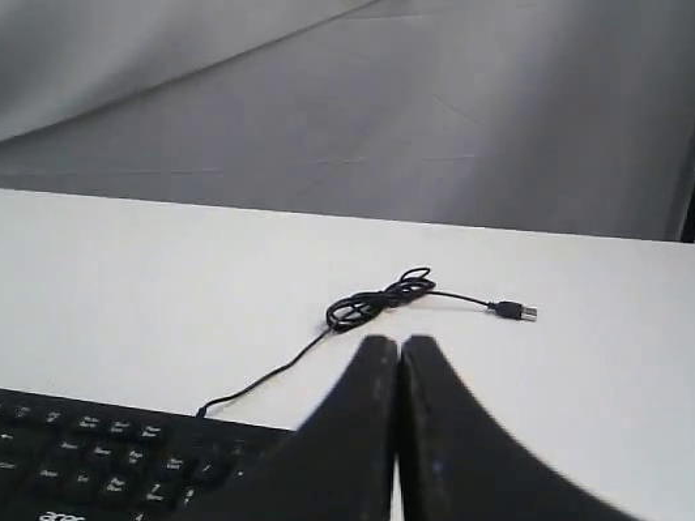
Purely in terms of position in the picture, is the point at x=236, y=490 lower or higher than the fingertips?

The point at x=236, y=490 is lower in the picture.

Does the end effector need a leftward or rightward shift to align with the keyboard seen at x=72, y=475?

Looks like left.

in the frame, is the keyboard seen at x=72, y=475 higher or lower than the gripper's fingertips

In the frame, the keyboard seen at x=72, y=475 appears lower than the gripper's fingertips.

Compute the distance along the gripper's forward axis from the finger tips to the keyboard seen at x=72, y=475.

16.8 centimetres or so.

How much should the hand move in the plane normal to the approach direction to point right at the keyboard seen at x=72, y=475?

Move 16.1 centimetres left and 15.7 centimetres down.

